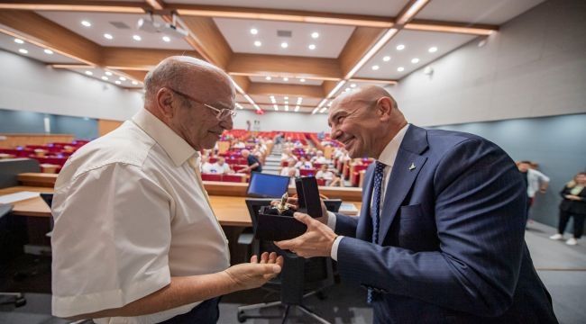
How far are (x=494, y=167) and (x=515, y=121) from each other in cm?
706

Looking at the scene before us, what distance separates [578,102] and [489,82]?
2.34m

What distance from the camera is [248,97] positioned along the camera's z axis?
17.4 meters

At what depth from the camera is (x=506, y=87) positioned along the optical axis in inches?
230

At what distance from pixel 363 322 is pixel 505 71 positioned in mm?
7202

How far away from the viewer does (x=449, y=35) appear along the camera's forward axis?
22.9ft

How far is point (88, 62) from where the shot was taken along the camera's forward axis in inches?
380

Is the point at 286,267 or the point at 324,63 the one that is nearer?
the point at 286,267

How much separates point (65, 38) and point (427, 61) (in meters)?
14.0

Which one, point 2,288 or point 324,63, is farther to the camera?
point 324,63

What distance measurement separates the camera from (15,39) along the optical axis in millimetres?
8719

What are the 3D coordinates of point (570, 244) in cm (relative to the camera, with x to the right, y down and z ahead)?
(535, 159, 438)

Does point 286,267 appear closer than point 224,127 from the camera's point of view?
No

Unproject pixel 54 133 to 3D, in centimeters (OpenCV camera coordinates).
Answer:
(-1503, -179, 1430)

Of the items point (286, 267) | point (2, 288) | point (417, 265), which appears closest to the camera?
point (417, 265)

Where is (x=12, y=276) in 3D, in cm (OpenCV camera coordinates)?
(-347, 142, 281)

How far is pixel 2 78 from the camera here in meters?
10.8

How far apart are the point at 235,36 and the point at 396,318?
30.1 feet

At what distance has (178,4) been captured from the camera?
543 centimetres

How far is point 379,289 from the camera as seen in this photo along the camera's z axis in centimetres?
94

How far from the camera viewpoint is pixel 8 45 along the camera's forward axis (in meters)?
10.0

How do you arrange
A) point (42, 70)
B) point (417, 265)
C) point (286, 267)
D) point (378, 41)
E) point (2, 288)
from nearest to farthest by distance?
point (417, 265), point (286, 267), point (2, 288), point (378, 41), point (42, 70)

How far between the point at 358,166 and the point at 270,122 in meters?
22.8
